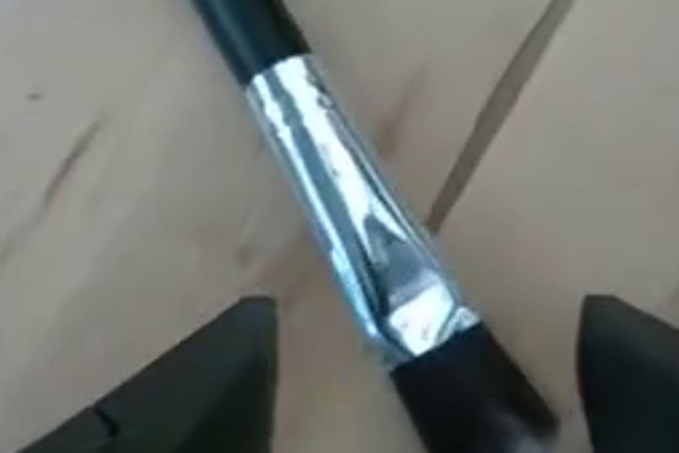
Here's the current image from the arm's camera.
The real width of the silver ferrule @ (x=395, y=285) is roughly 12 millimetres.
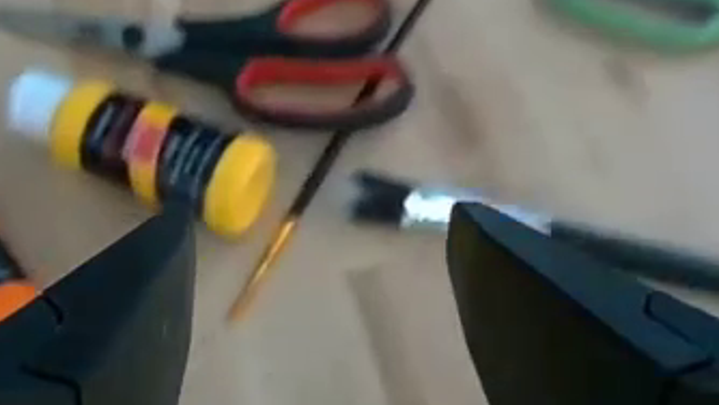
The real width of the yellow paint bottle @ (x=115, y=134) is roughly 31 millimetres.
